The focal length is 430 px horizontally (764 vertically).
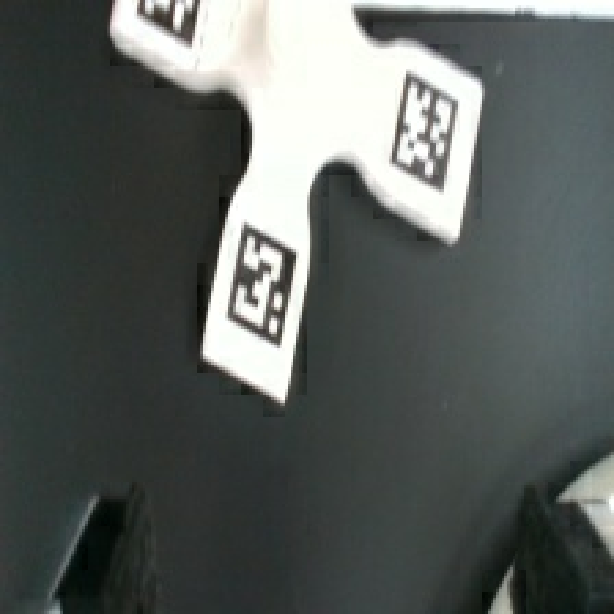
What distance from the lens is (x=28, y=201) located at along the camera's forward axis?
152 millimetres

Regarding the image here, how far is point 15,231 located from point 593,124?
0.690 ft

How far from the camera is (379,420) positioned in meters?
0.157

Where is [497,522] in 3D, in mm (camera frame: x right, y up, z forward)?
(68, -45, 158)

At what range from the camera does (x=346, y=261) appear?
0.513 feet

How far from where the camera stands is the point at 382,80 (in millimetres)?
145

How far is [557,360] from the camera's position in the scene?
160mm

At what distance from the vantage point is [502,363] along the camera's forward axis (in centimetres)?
15.9

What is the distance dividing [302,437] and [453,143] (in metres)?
0.078

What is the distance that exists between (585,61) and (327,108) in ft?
0.325

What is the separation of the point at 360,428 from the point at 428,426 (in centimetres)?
2.5

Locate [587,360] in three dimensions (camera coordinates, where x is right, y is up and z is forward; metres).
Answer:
(0.103, -0.012, 0.161)

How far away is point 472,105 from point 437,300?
0.040 meters

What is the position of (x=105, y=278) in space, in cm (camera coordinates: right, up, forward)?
(-7.2, 0.5, 15.3)

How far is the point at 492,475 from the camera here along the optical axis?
159 millimetres

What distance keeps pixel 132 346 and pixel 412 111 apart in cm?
10.7

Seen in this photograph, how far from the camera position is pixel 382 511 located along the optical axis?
0.514 feet

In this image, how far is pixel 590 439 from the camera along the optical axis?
0.527 feet
